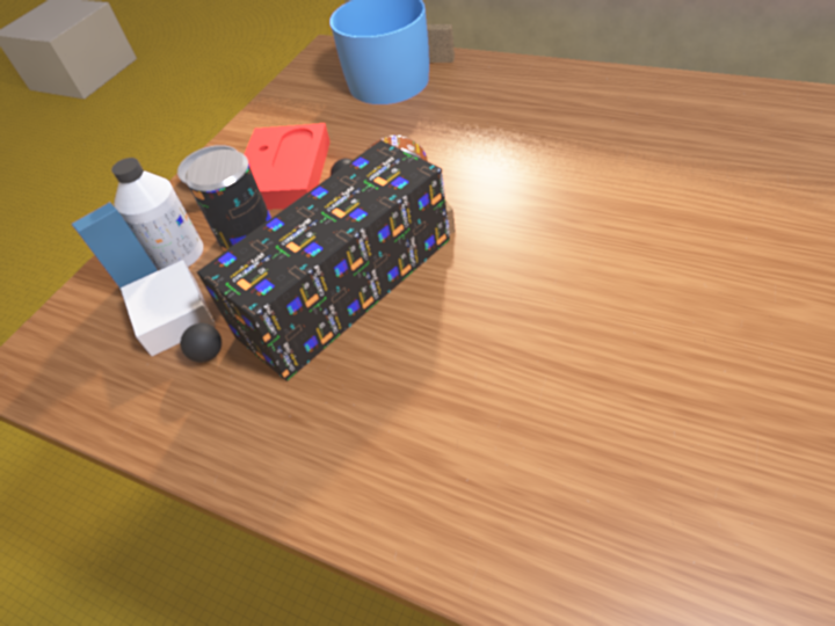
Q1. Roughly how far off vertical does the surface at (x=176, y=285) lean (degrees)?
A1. 90°

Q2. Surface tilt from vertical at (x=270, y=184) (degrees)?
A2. 88°

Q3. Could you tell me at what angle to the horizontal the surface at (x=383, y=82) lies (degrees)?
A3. 86°

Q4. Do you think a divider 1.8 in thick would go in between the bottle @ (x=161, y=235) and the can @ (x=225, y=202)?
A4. No

